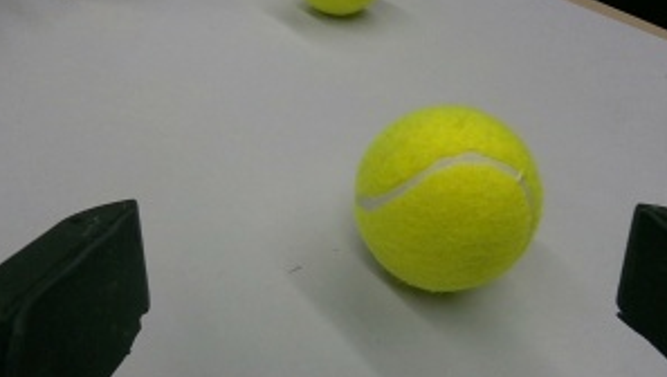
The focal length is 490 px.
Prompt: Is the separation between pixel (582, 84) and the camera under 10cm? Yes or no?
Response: No.

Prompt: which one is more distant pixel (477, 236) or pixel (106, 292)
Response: Pixel (477, 236).

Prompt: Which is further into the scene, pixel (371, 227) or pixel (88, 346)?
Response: Pixel (371, 227).

